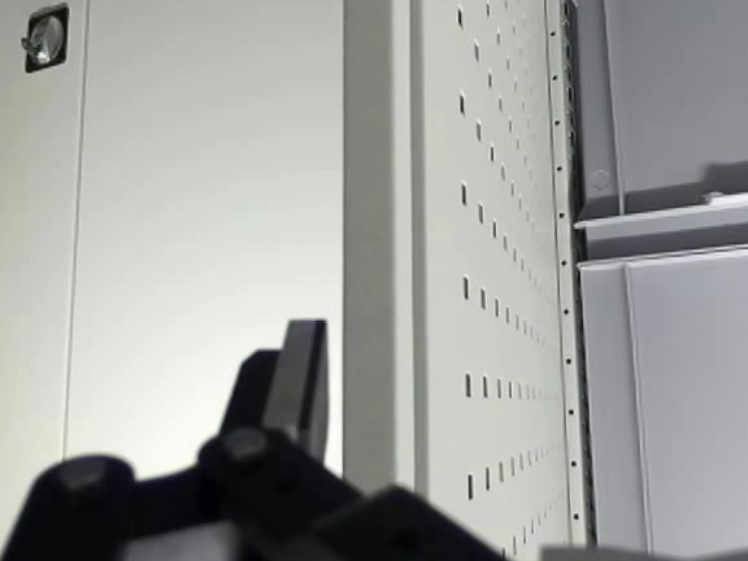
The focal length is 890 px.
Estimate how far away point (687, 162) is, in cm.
85.4
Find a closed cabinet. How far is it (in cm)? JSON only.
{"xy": [209, 101], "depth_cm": 113.7}
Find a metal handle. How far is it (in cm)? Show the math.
Pixel: (47, 39)
Edge pixels: (43, 68), (46, 6)
Size in the image = sqrt((46 - 43)^2 + (68 - 6)^2) = 62 px
Real size ≈ 9.6 cm
Depth = focal length * real size / size in the image = 890 * 9.6 / 62 = 137.8 cm
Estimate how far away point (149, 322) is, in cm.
113.1
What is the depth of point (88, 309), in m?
1.191
